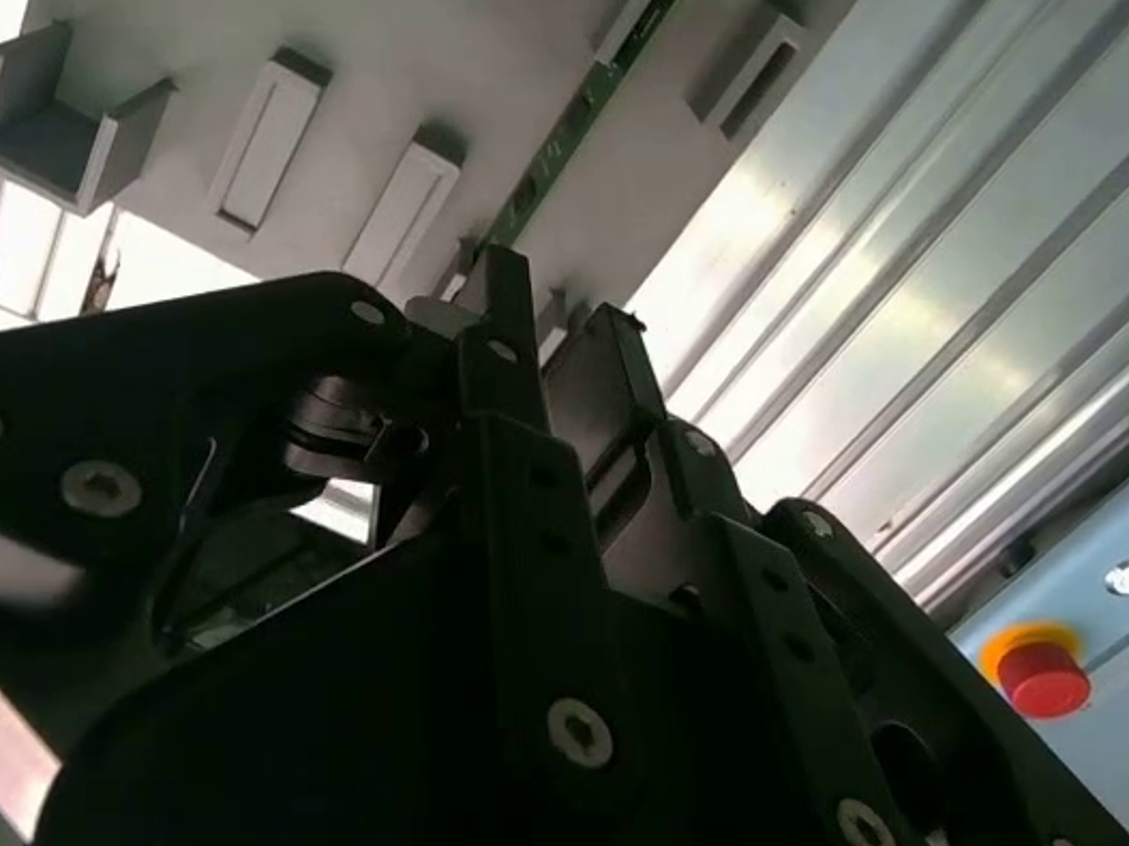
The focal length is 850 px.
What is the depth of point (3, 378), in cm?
7.7
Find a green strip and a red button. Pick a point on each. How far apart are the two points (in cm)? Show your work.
Green strip: pixel (590, 101), depth: about 25.0 cm
Red button: pixel (1042, 677), depth: about 31.2 cm
Gap across the image: about 26.2 cm
Depth gap = 31.2 - 25.0 = 6.2 cm
Total distance = sqrt(gap across the image^2 + depth gap^2) = sqrt(26.2^2 + 6.2^2) = 26.9 cm
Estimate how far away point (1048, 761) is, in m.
0.091
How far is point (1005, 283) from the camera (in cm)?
28.8
